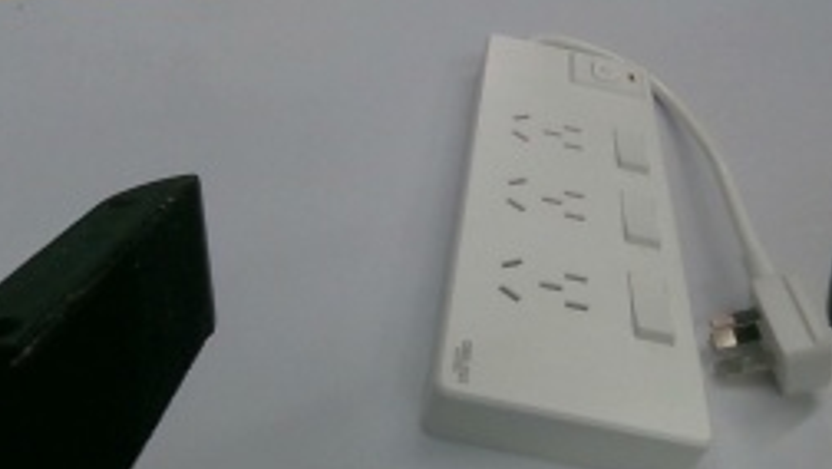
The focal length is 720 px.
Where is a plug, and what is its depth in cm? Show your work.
Location: (767, 335)
Edge pixels: (770, 275), (770, 371)
Size in pixels = 371 - 275 = 96 px
Physical size: about 3.5 cm
Distance from the camera = focal length * physical size / size in pixels = 720 * 3.5 / 96 = 26.2 cm
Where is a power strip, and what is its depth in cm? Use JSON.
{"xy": [566, 368], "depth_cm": 22.1}
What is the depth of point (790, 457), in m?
0.238
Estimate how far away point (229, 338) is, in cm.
23.6
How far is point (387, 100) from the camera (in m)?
0.352
